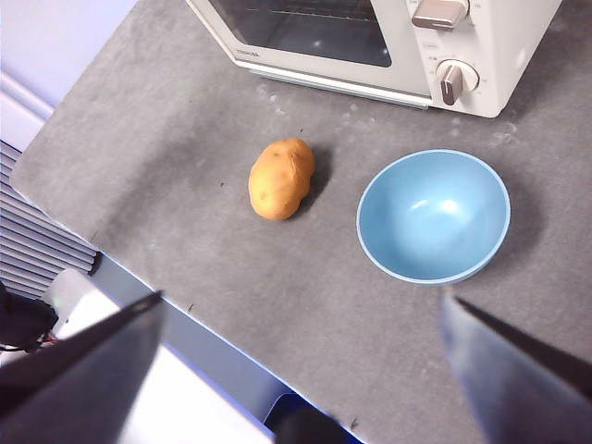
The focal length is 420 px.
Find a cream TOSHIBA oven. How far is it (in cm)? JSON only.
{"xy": [398, 42], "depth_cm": 36.5}
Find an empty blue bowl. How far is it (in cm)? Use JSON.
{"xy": [434, 215], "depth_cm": 39.4}
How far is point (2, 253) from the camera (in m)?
1.44
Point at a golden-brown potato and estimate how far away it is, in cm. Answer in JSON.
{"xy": [282, 178], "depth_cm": 43.1}
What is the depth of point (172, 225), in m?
0.54
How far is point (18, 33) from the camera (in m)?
1.24
